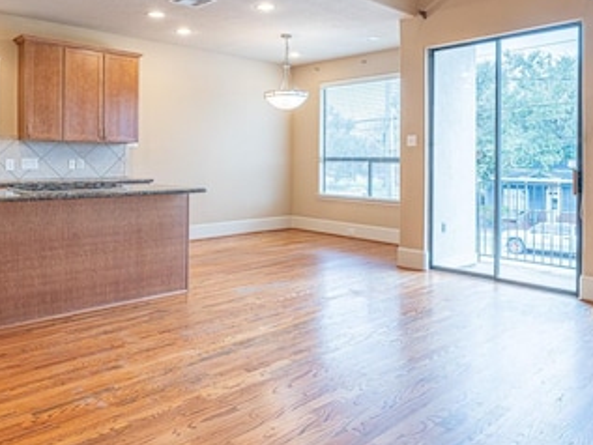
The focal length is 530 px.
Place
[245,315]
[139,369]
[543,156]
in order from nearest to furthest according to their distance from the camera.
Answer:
[139,369] → [245,315] → [543,156]

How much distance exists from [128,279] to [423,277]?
9.30ft

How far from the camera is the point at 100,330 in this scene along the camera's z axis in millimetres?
3725

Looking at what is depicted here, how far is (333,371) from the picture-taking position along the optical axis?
3.07m

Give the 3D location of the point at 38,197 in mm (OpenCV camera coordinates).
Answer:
(-1823, -191, 3732)

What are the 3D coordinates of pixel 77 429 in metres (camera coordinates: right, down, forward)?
(-0.95, 0.88, 2.42)

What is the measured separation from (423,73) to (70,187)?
3745 mm

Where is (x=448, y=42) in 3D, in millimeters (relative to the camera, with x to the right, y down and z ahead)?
(1564, -1873, 5303)

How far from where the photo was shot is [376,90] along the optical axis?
7.56 m

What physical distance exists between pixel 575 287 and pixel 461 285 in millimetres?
964

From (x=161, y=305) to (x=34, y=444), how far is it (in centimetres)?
203

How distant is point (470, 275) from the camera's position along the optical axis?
5478 mm

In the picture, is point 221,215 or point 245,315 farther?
point 221,215

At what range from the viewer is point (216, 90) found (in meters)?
7.63

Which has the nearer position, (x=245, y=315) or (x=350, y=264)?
(x=245, y=315)

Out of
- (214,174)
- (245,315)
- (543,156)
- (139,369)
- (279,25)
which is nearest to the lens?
(139,369)

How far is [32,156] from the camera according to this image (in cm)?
588

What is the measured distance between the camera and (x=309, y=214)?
8.62 metres

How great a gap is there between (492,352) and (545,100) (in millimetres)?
2662

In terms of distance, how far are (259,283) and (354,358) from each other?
1.93 metres

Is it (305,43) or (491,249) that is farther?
(305,43)

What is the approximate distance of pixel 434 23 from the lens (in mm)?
5395

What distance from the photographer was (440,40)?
536 centimetres
